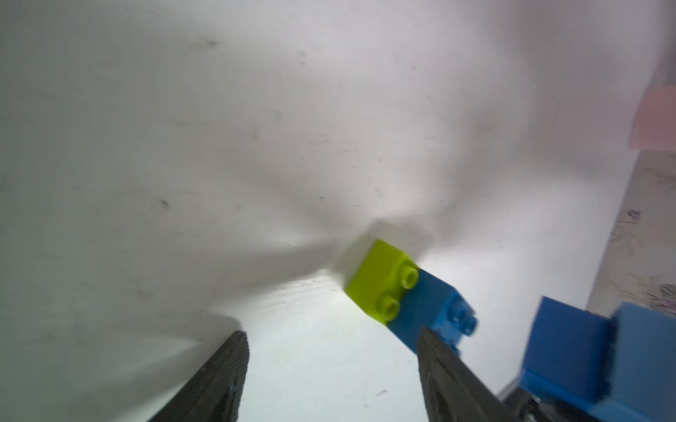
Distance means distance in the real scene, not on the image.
how far between point (604,207) and point (272,178)
No need to be exact.

~22 inches

How much more distant from the viewpoint is point (604,207) than point (540,351)? No need to be exact.

~12 inches

I'm trying to figure out if point (272,178) or point (400,353) is closer to the camera. Which?

point (272,178)

Give me the range from the camera to point (426,66). No need to be exact.

~4 inches

Point (400,353) and point (540,351): distance? No need to be exact.

~3 inches

depth from camera for point (419,184)
No need to be exact.

~5 inches

